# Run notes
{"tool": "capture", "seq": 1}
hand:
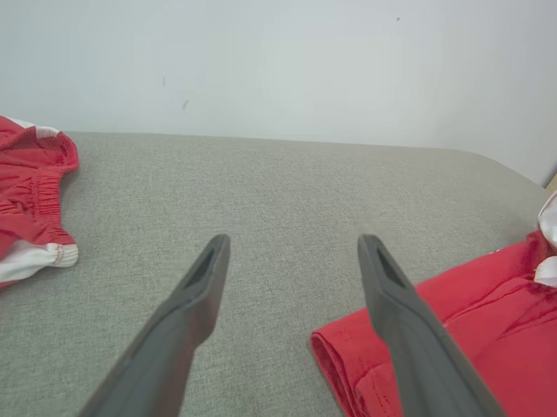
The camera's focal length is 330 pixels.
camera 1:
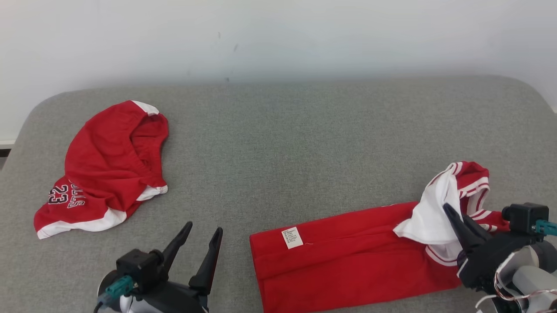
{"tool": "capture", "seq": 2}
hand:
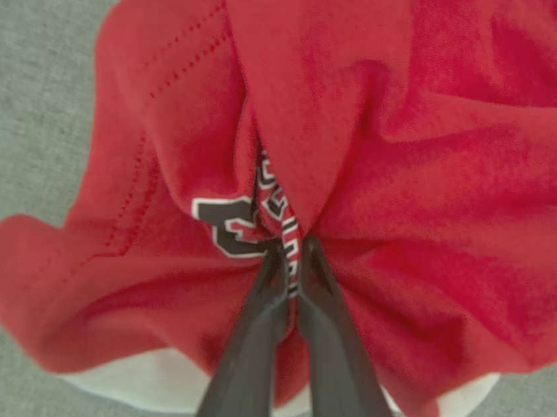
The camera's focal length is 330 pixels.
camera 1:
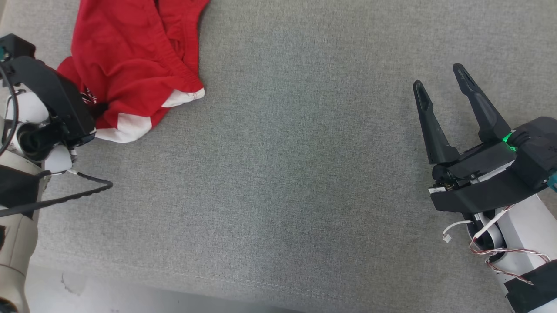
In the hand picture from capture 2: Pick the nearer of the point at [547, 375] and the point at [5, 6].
the point at [5, 6]

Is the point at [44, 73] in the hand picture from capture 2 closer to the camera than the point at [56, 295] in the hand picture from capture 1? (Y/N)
Y

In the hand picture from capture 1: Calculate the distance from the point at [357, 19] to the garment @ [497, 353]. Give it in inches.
21.6 in

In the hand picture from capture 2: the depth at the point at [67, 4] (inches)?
3.3 in

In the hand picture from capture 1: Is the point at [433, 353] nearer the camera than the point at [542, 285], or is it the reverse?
the point at [433, 353]

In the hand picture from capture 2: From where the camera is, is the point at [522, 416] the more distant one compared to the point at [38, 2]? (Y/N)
Y

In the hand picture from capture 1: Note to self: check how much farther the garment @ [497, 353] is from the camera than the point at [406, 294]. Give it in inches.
5.8 in

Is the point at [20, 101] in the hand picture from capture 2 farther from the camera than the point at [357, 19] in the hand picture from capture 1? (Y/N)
N

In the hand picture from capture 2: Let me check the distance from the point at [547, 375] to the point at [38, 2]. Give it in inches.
8.2 in

